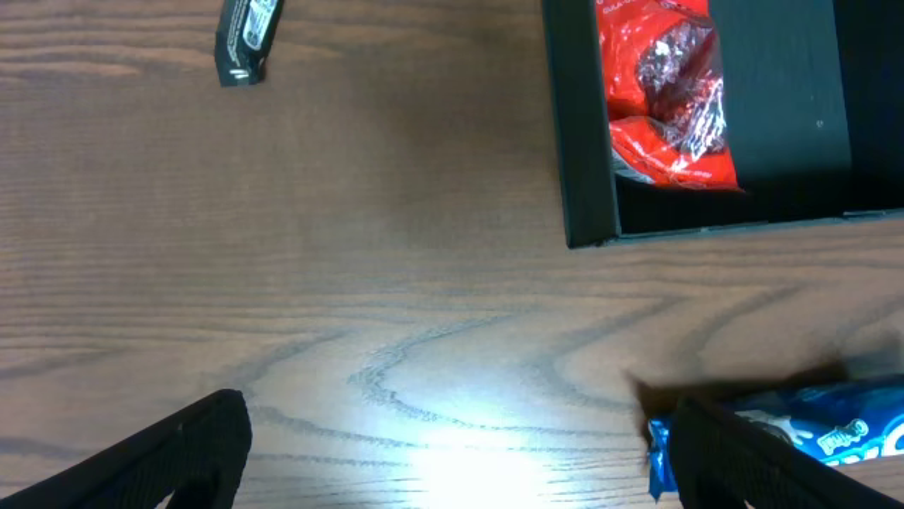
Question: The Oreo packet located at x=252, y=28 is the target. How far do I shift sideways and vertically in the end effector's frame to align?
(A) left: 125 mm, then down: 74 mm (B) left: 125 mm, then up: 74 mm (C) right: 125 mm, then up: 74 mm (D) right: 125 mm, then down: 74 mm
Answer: (B) left: 125 mm, then up: 74 mm

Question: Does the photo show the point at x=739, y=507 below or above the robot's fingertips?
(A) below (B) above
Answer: (A) below

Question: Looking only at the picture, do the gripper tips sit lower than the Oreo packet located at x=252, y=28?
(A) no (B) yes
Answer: (B) yes

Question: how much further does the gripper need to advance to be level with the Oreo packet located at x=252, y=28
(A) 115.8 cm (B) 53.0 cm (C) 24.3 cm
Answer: (C) 24.3 cm

